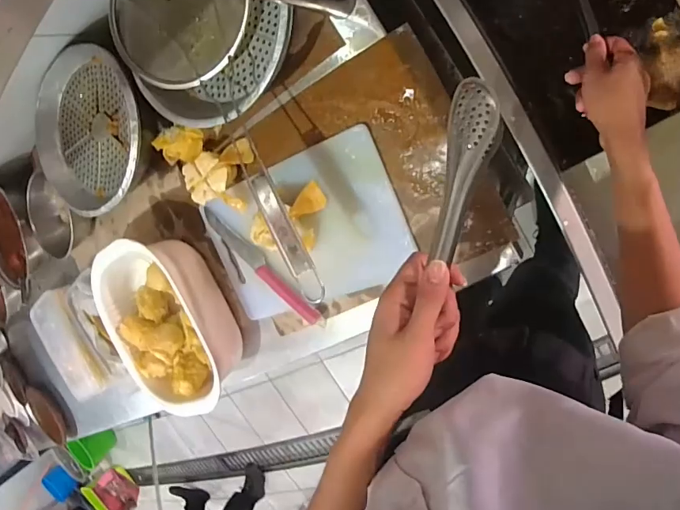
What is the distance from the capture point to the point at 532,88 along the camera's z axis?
575 mm

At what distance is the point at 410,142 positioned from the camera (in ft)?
1.794

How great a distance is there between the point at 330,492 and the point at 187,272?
389 mm

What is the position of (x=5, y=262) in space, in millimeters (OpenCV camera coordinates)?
(-765, 34, 913)

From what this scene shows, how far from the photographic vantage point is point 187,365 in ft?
2.372

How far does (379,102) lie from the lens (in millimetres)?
546

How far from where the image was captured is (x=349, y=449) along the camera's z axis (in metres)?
0.388

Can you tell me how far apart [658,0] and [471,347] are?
1.681 feet

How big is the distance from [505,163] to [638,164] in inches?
18.40

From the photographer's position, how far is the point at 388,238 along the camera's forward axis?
0.589 metres

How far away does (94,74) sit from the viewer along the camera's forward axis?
0.651 metres

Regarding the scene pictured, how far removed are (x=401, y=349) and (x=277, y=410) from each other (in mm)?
1730

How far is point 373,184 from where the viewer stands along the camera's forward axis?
1.889 feet

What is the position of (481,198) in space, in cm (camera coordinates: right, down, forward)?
(15.9, -6.3, 53.1)

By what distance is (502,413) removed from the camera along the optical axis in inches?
13.11

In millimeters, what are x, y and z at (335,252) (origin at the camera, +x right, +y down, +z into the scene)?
(-6, -3, 615)
